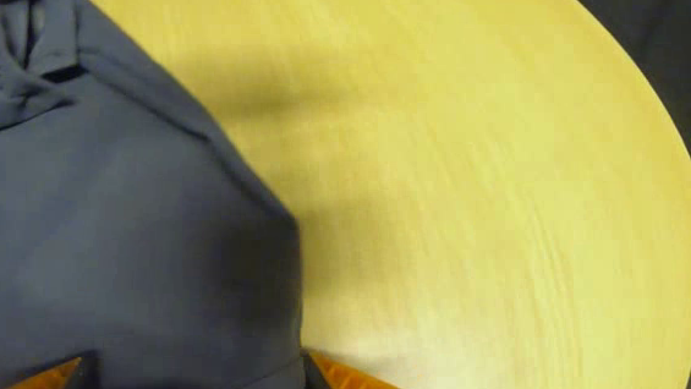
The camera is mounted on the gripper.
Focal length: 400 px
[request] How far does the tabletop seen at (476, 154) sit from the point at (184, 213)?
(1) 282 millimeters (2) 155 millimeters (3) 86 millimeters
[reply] (2)
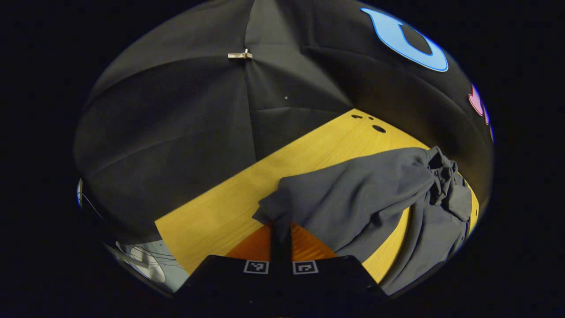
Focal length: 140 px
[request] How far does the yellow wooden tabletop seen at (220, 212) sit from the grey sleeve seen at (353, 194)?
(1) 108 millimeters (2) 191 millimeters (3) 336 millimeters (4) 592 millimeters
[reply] (2)
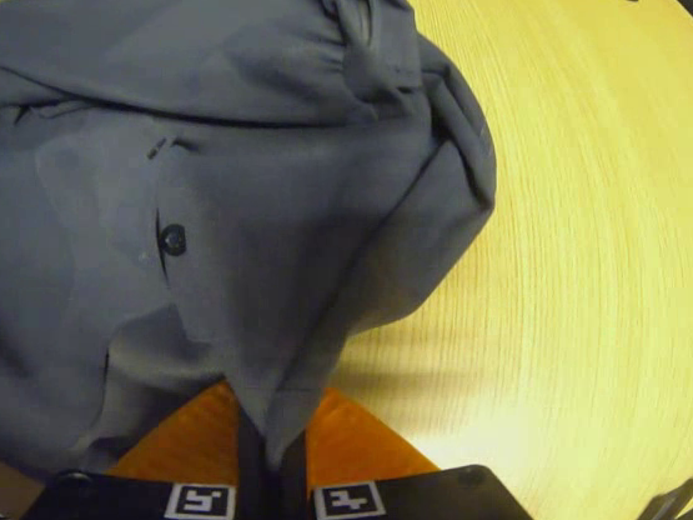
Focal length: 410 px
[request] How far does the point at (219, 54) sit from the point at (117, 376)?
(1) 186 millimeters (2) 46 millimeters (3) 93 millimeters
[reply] (1)
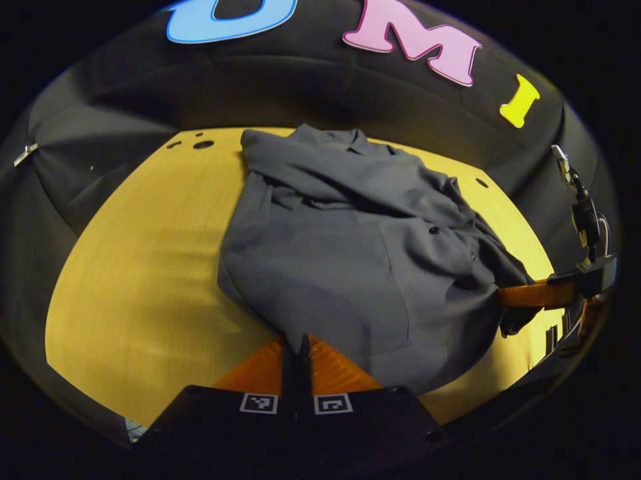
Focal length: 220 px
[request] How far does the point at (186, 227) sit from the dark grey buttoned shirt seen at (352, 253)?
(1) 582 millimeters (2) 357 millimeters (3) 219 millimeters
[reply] (3)
